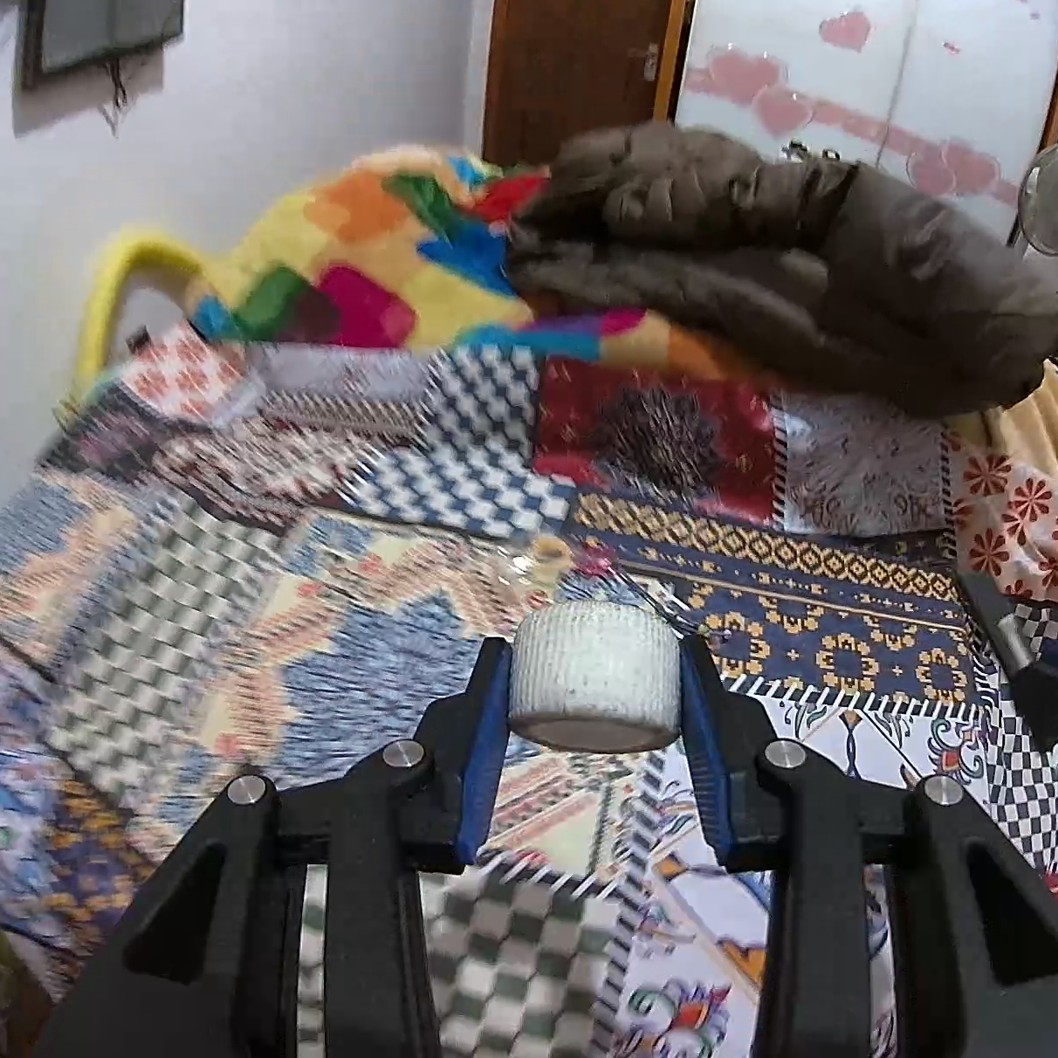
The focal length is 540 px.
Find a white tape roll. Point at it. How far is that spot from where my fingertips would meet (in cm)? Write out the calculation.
Where the fingertips would meet: at (595, 657), depth ~ 13.1 cm
White tape roll: at (593, 682), depth ~ 9.7 cm
Forward = object depth - fingertip depth = 9.7 - 13.1 = -3.4 cm
Right of the fingertips ~ 0.0 cm
Down from the fingertips ~ -0.4 cm
Straight-line distance = sqrt(forward**2 + right**2 + down**2) = sqrt((-3.4)**2 + 0.0**2 + (-0.4)**2) = 3.4 cm
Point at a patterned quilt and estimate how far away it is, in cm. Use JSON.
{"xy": [278, 540], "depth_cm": 30.0}
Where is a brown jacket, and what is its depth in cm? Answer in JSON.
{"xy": [835, 272], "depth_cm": 33.5}
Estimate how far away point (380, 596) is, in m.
0.280
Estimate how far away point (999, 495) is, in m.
0.346
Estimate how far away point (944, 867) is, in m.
0.047
